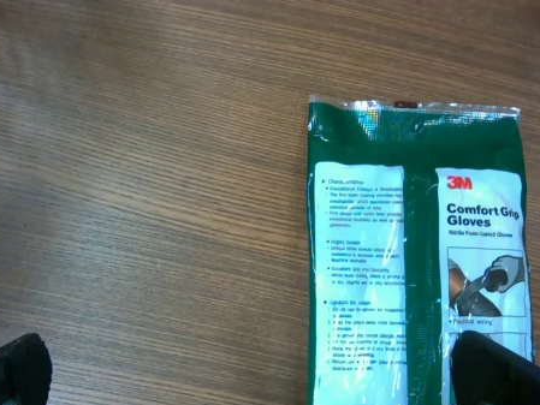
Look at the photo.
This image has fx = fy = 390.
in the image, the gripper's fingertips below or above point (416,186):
below
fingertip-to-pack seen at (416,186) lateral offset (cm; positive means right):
9.8
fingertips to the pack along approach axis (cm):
14.6
